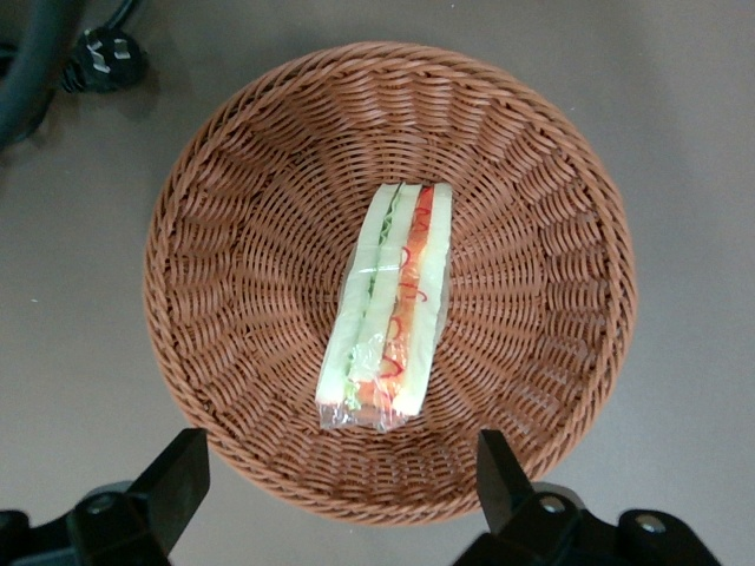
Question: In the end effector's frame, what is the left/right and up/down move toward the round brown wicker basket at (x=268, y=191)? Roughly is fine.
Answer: Left 2 in; up 4 in.

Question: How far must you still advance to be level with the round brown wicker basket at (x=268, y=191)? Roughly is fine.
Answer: About 6 in.

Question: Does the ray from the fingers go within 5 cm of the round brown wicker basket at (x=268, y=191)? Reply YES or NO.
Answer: NO

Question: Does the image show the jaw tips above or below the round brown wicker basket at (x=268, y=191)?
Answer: Below.

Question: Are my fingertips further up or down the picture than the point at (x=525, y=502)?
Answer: Up.

